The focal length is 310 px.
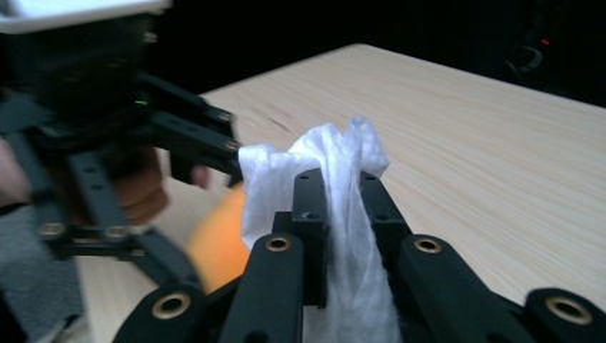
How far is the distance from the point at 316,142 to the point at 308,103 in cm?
37.6

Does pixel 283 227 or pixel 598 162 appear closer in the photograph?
pixel 283 227

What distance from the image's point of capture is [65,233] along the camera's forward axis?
0.400 ft

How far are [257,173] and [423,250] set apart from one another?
57 mm

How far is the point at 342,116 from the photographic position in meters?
0.441

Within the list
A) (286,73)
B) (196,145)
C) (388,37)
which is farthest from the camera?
(388,37)

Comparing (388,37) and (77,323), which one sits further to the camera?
(388,37)

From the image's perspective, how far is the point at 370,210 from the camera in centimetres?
8.1

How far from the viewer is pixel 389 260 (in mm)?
77

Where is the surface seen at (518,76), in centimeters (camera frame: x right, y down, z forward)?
(105.6, -46.6, 151.0)

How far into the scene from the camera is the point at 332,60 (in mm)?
625

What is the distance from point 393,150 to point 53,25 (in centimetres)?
32.3

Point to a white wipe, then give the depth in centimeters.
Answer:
(336, 179), 9.4 centimeters

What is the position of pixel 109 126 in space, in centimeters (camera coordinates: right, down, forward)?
(-9.9, -2.3, 15.8)

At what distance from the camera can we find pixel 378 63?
1.939ft

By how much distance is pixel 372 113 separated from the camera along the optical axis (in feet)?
1.449

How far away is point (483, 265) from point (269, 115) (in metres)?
0.332

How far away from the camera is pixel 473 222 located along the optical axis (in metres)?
0.274
